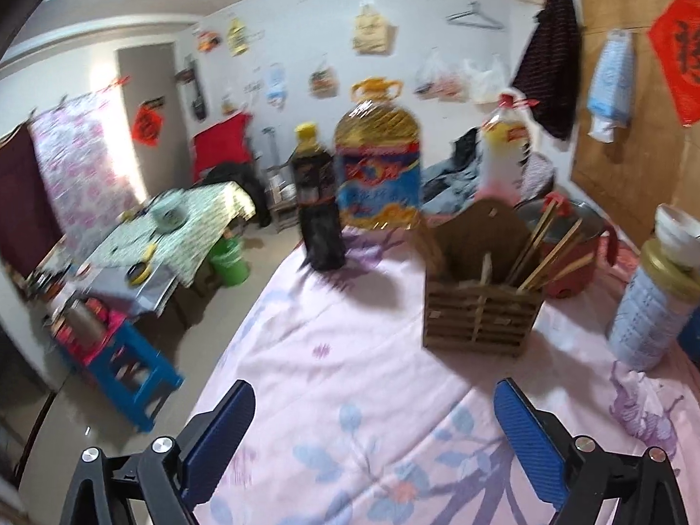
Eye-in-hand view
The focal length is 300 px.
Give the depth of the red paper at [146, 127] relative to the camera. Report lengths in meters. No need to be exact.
I'd estimate 1.70 meters.

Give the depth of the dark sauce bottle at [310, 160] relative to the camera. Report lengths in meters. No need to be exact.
I'd estimate 0.42 meters.

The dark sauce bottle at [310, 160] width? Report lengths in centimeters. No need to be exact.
I'd estimate 6 centimeters.

